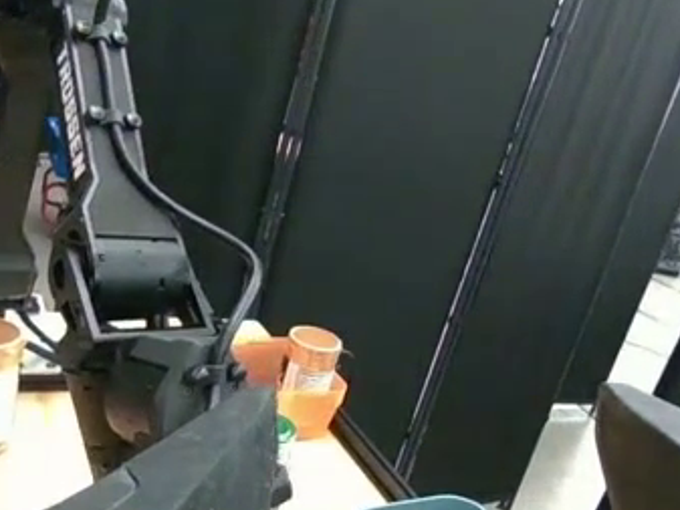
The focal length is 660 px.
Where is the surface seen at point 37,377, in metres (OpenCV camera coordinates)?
(-0.310, 0.127, 0.675)

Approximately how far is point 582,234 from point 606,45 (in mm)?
521

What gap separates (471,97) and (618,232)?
741 millimetres

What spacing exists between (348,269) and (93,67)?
1.151m

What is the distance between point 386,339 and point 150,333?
4.416 ft

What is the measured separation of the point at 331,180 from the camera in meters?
1.461

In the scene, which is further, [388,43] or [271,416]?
[388,43]

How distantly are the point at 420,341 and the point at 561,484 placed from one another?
1164 mm

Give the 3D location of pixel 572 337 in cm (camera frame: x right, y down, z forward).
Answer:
(73.6, 26.3, 201.8)

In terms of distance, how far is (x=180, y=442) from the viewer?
0.078m

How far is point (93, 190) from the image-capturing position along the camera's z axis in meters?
0.388

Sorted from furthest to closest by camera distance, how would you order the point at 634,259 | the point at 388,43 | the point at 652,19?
1. the point at 634,259
2. the point at 652,19
3. the point at 388,43

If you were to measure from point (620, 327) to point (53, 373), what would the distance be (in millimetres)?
2850

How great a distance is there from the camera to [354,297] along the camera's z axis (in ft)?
5.224

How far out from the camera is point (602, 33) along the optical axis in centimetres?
160.4

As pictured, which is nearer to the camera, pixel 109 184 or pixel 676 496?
pixel 676 496

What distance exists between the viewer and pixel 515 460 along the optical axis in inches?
83.77

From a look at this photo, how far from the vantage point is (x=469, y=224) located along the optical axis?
64.97 inches

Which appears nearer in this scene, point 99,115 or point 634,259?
point 99,115

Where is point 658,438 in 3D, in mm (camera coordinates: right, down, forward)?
(41, 24, 81)

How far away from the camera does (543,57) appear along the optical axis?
1553mm

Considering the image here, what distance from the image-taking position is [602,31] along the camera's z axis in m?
1.601

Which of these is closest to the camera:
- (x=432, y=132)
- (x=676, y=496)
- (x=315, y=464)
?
(x=676, y=496)
